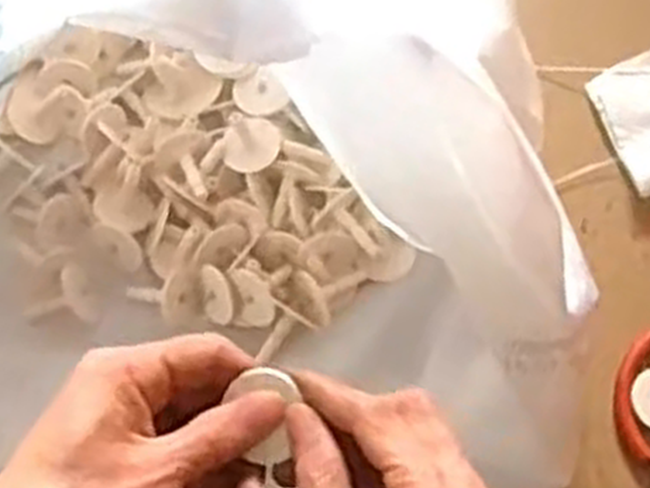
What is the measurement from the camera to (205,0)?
0.43 meters

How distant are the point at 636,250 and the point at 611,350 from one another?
6.8 cm

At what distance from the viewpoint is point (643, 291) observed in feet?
2.23

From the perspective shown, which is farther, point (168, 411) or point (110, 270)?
point (110, 270)

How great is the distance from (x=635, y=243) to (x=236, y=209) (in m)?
0.25

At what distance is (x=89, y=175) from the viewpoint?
2.204 ft

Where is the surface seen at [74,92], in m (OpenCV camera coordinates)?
(-0.155, -0.094, 0.677)

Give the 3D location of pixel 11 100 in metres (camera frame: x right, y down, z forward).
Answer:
(-0.194, -0.089, 0.677)

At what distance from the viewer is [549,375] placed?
1.872ft

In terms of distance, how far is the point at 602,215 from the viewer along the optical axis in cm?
69.5

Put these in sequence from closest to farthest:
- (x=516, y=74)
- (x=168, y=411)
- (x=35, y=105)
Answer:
(x=168, y=411) → (x=516, y=74) → (x=35, y=105)

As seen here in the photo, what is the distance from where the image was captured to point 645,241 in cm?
68.8

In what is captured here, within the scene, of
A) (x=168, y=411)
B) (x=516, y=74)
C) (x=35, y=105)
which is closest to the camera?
(x=168, y=411)

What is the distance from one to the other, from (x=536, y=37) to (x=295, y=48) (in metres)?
0.34

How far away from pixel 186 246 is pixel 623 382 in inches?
10.86

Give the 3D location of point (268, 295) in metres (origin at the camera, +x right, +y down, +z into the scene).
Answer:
(-0.033, 0.030, 0.641)

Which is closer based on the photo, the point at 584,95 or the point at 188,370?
the point at 188,370

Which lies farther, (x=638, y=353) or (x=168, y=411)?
(x=638, y=353)

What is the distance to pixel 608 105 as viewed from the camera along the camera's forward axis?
70.4 cm

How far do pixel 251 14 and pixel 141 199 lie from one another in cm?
25.6

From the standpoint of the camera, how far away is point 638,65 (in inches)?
27.88

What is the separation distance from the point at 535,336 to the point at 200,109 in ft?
0.89

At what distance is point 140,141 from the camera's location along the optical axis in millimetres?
665
